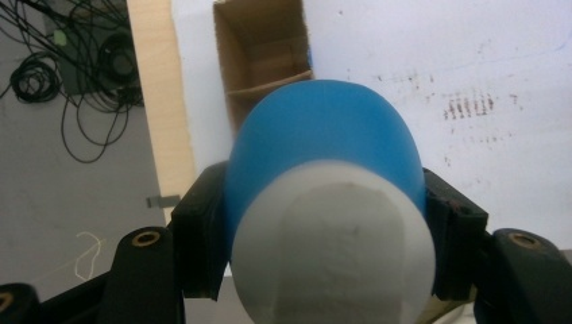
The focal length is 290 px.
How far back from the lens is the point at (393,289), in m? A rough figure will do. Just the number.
0.06
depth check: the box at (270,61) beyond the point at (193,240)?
yes
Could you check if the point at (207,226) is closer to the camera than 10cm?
yes
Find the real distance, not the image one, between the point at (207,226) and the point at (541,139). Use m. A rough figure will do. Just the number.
0.55
